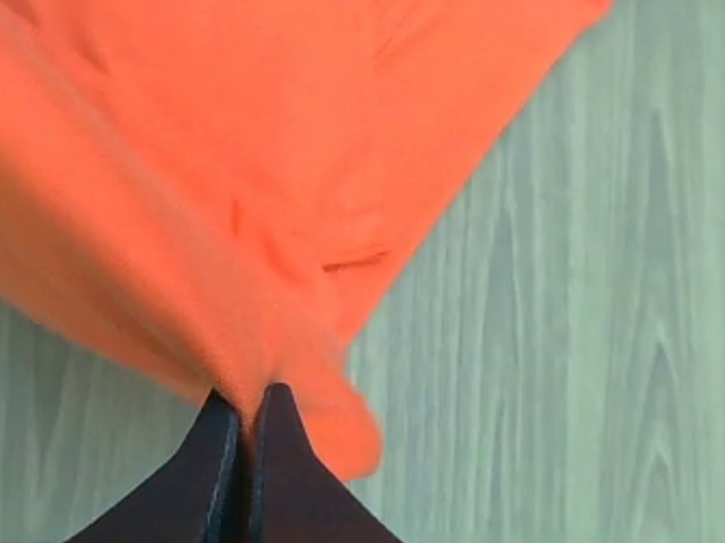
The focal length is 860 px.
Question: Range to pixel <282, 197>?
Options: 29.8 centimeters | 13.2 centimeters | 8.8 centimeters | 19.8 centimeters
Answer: 29.8 centimeters

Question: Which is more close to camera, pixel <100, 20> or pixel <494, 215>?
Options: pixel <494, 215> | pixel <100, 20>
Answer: pixel <100, 20>

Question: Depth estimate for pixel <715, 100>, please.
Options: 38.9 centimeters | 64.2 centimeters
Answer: 38.9 centimeters

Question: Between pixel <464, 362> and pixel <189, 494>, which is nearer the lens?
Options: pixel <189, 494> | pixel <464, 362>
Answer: pixel <189, 494>

